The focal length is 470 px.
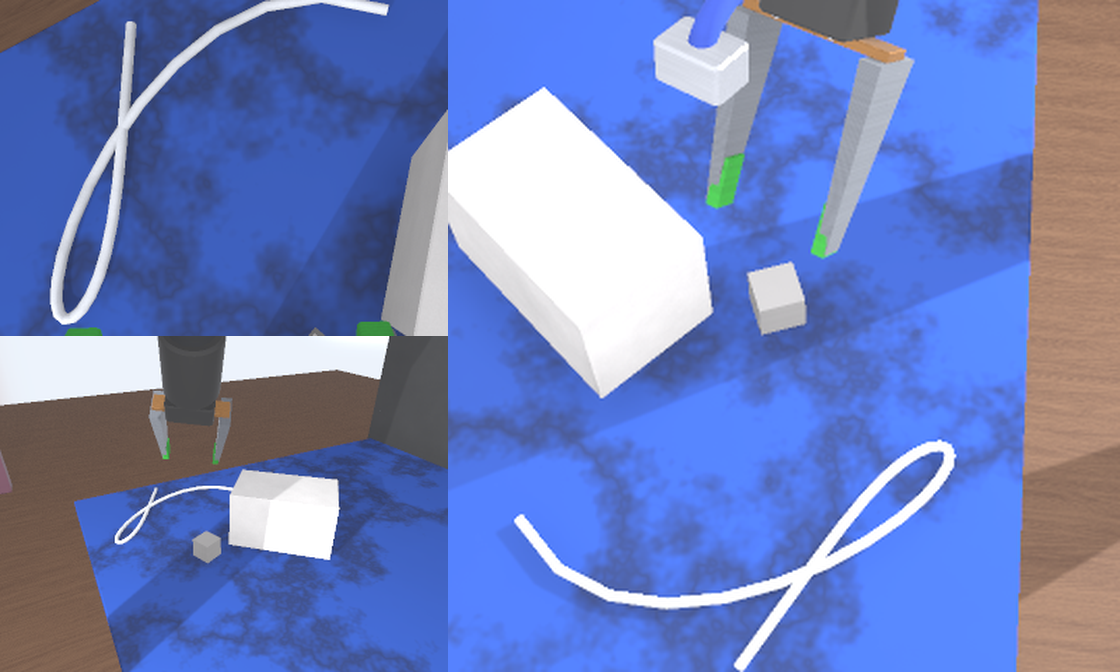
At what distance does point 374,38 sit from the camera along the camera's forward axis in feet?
0.979

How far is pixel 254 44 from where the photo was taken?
31.5cm

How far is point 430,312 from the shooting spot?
0.553 feet

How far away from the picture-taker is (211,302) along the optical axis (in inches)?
11.08

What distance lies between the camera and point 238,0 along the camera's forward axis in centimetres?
32.4

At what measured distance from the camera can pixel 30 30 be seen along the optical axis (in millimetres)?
1281

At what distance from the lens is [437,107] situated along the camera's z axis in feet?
0.919
